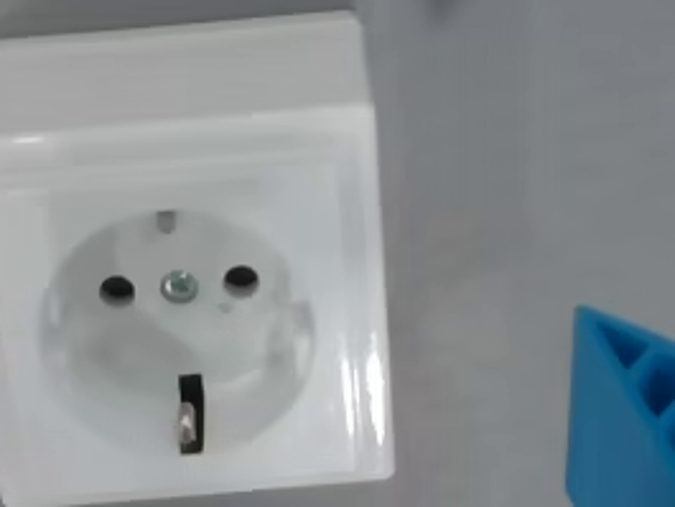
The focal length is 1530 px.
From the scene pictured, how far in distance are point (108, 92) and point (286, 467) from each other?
6.1 cm

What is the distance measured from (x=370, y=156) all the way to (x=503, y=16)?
5.2 cm

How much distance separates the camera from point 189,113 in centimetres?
21.5

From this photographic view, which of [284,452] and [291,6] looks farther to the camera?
[291,6]

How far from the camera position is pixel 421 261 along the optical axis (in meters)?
0.273

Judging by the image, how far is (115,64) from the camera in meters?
0.237

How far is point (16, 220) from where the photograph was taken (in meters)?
0.215

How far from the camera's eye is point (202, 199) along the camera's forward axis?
8.45 inches

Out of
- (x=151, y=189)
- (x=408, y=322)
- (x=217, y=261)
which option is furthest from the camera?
(x=408, y=322)

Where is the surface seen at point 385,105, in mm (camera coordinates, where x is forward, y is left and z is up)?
(260, -8, 25)

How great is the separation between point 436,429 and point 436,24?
77mm

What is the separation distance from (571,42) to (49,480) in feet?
0.364

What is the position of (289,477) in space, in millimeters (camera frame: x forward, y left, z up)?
(230, 7, -34)

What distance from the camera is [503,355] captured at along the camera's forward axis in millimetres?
282

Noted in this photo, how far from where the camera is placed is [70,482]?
0.757 ft

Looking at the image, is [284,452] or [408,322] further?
[408,322]

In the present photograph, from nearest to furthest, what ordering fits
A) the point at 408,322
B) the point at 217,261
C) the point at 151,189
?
the point at 151,189 < the point at 217,261 < the point at 408,322

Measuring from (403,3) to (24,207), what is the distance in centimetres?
7.5

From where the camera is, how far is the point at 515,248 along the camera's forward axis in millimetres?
273

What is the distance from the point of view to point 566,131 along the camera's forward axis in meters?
0.265

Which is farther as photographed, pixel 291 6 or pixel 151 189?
pixel 291 6

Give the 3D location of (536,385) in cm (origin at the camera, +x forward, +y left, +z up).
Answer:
(28.5, -3.7, -2.4)
